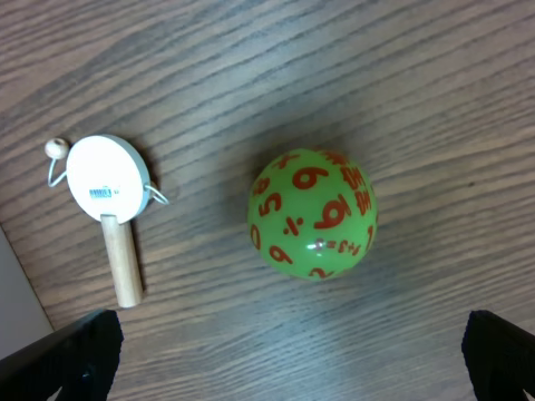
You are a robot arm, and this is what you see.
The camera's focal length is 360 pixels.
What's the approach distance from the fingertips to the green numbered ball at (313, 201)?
67 mm

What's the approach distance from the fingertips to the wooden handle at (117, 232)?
107 mm

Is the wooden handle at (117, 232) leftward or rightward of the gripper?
left

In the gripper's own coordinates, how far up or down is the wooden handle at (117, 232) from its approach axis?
down: 32 mm

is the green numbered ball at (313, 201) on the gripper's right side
yes

